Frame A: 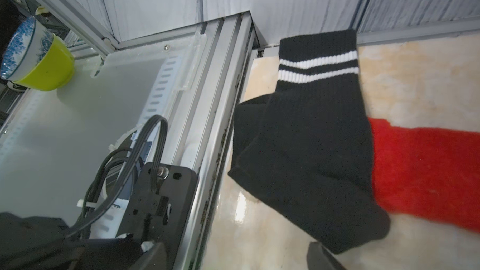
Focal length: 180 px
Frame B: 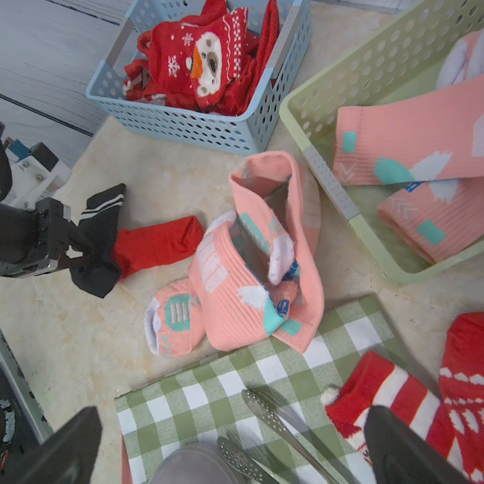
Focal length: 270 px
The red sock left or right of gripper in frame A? right
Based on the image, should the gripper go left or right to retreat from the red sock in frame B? right
